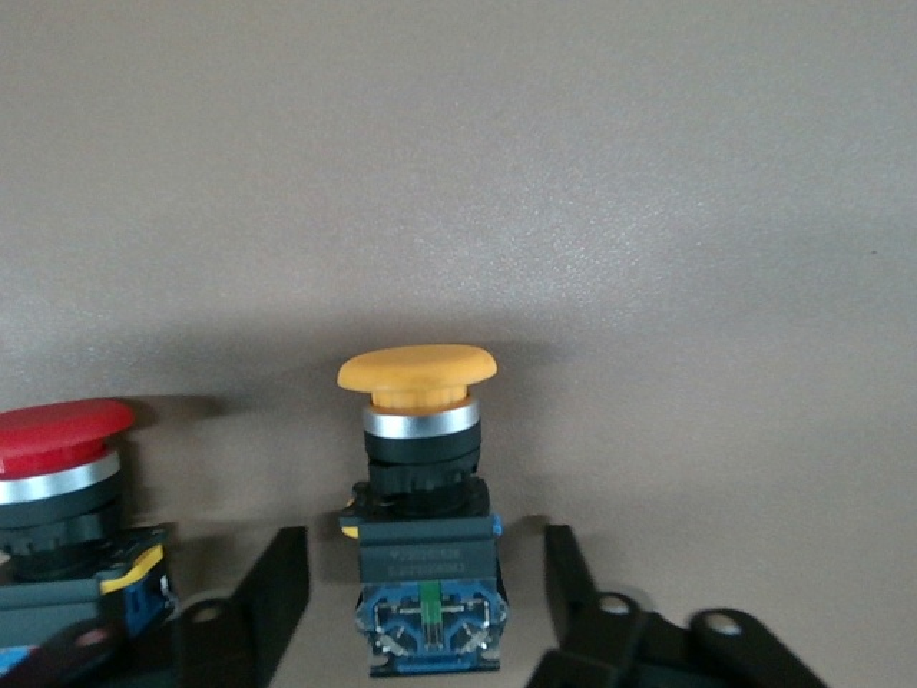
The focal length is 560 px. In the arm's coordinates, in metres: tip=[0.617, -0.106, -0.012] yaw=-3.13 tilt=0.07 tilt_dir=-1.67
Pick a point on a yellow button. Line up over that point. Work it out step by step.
Yellow button: pixel (416, 495)
Spot straight below the gripper: (425, 548)
Gap right in the picture ≈ -0.001 m
Gap up in the picture ≈ 0.024 m
Picture right, in the arm's axes = (cos(yaw), sin(yaw)) = (cos(-3.13), sin(-3.13)) = (-1.000, -0.012)
Picture up, in the arm's axes = (-sin(yaw), cos(yaw)) = (0.012, -1.000)
Move = gap right × picture right + gap up × picture up = -0.001 × (-1.000, -0.012) + 0.024 × (0.012, -1.000) = (0.001, -0.024) m
New position = tip + move = (0.617, -0.106) + (0.001, -0.024) = (0.618, -0.130) m
Length of the move = √(0.001² + (-0.024)²) = 0.024 m
Lined up to begin with (within 0.02 m)? 0.024 ≥ 0.02, so no
